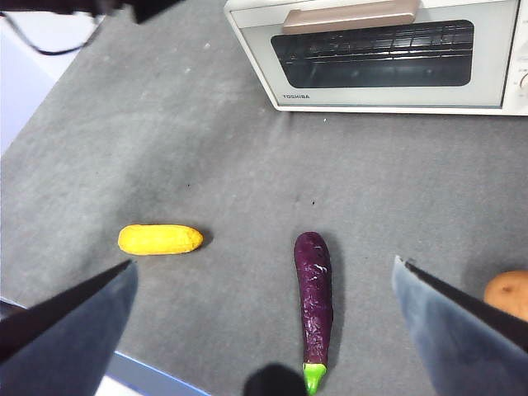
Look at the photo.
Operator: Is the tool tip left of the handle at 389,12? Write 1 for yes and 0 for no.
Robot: 1
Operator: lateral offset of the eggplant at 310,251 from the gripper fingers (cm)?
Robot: Right by 4.5 centimeters
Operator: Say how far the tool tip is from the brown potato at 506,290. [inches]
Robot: 11.1 inches
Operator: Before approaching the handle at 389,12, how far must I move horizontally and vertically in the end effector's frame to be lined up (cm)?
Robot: Right by 10.9 centimeters; up by 10.6 centimeters
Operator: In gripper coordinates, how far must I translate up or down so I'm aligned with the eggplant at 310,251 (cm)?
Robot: Down by 13.5 centimeters
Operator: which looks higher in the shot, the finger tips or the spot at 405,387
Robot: The finger tips
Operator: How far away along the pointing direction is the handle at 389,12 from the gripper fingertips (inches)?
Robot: 10.3 inches
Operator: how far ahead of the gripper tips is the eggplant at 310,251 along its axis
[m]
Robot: 0.250 meters
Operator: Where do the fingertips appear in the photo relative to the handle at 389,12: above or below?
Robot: Below
